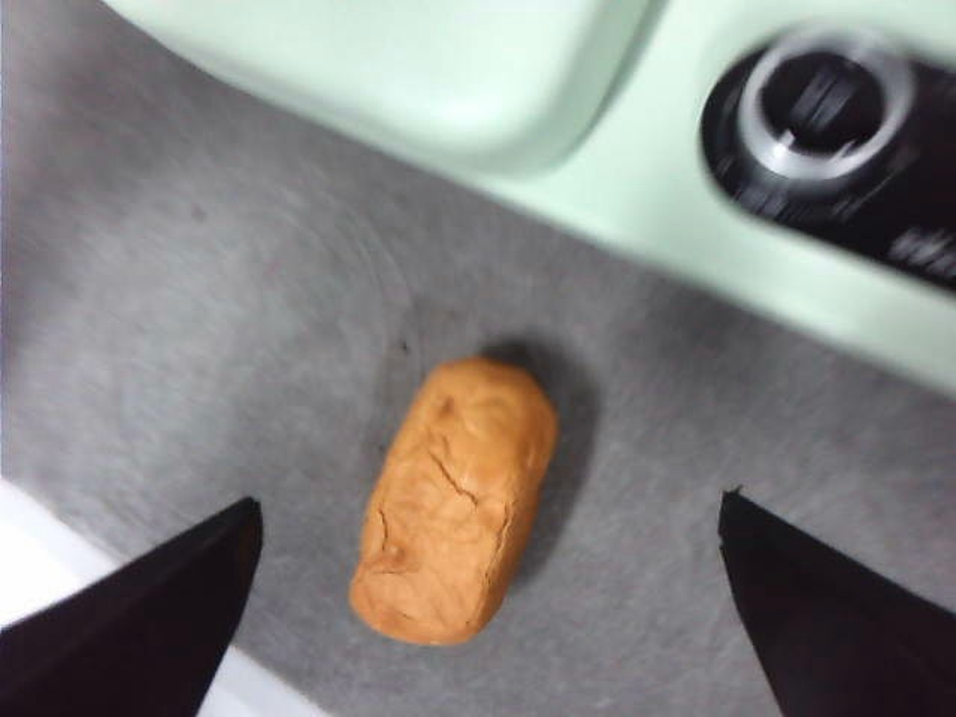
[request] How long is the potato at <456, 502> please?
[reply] ~0.090 m
